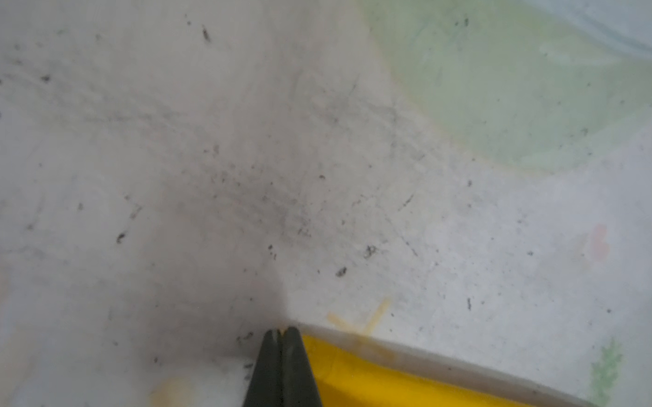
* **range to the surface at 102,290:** 0.079 m
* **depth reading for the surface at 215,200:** 0.086 m
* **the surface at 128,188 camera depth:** 0.076 m
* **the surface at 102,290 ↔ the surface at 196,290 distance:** 0.024 m
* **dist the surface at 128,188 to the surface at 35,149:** 0.022 m
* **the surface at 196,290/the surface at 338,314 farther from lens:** the surface at 338,314
